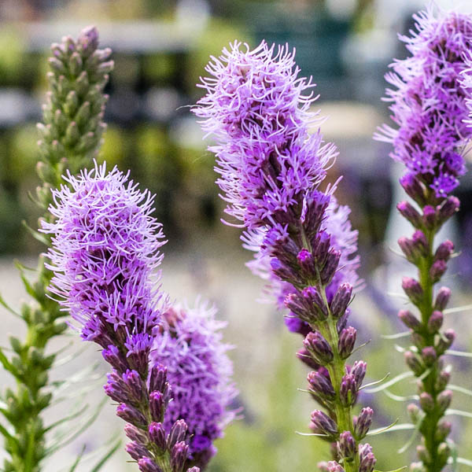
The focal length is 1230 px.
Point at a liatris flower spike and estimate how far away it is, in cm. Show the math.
Pixel: (197, 376)
Edges: (187, 308), (204, 466)
Size in the image = √((204 - 187)² + (466 - 308)²) = 159 px
True size ≈ 6.2 cm
Depth = focal length · true size / size in the image = 1230 · 6.2 / 159 = 48.0 cm
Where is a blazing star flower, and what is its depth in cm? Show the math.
Pixel: (263, 133)
Edges: (245, 46), (275, 219)
Size in the image = √((275 - 245)² + (219 - 46)²) = 176 px
True size ≈ 5.8 cm
Depth = focal length · true size / size in the image = 1230 · 5.8 / 176 = 40.5 cm
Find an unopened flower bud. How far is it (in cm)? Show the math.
Pixel: (341, 300)
Edges: (334, 317), (348, 283)
Size in the image = √((348 - 334)² + (317 - 283)²) = 37 px
True size ≈ 1.2 cm
Depth = focal length · true size / size in the image = 1230 · 1.2 / 37 = 39.9 cm
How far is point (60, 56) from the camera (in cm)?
49.3
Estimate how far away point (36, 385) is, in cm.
49.2
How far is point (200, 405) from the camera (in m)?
0.47
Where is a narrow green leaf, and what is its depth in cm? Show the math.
Pixel: (391, 382)
Edges: (367, 392), (412, 372)
Size in the image = √((412 - 367)² + (392 - 372)²) = 49 px
True size ≈ 1.8 cm
Depth = focal length · true size / size in the image = 1230 · 1.8 / 49 = 45.2 cm
